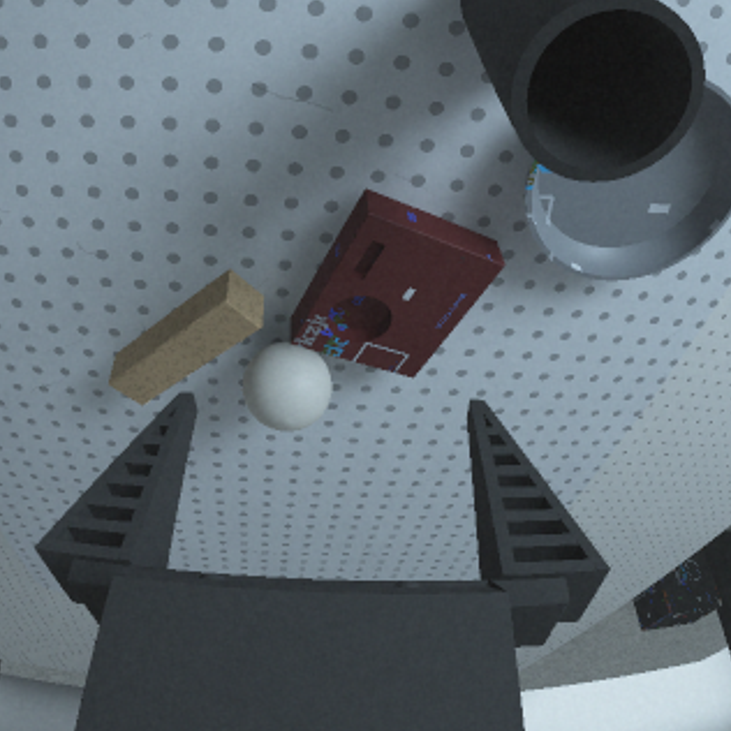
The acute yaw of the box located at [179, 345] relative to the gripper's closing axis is 37°.
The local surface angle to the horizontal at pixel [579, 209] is 0°.
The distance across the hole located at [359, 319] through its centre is 3 centimeters.
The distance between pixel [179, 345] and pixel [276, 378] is 4 centimeters.
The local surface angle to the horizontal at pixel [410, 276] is 0°.
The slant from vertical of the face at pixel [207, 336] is 90°.
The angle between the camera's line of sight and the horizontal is 41°.
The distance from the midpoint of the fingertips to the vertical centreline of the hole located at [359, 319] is 6 centimeters.
